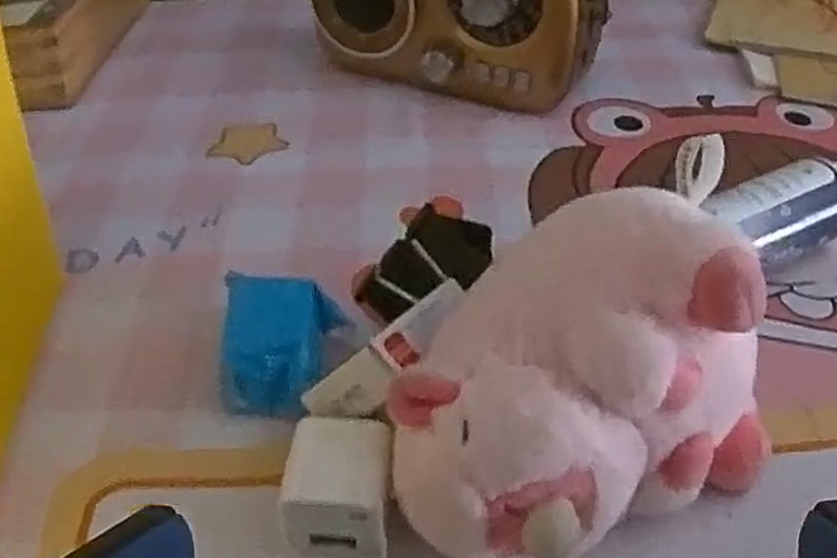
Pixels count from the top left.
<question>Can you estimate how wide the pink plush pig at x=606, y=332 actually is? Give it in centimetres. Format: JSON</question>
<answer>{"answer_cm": 9.2}</answer>
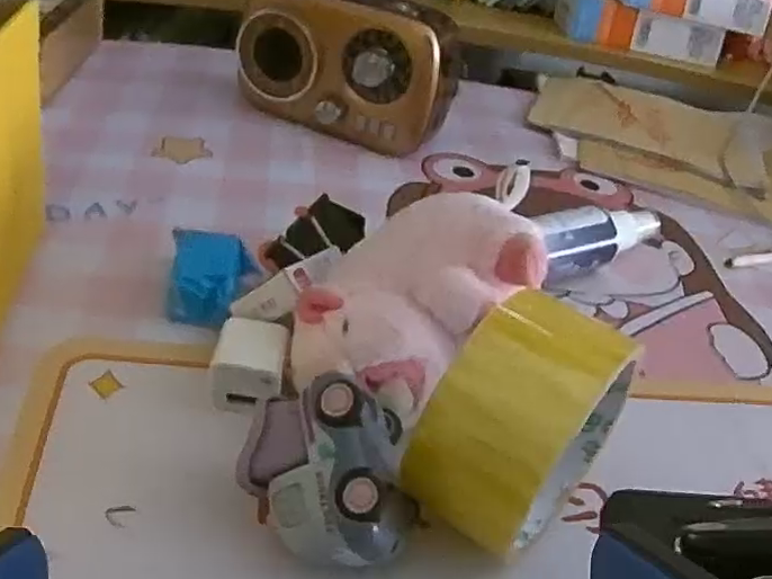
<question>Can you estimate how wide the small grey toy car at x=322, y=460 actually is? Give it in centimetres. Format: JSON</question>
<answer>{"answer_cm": 4.9}</answer>
